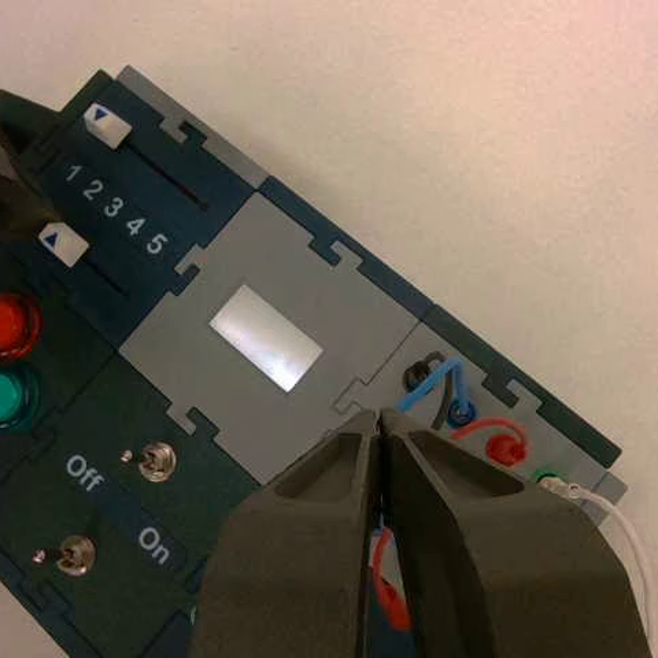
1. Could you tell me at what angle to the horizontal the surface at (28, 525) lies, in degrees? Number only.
1
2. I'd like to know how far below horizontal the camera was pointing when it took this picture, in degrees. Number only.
78
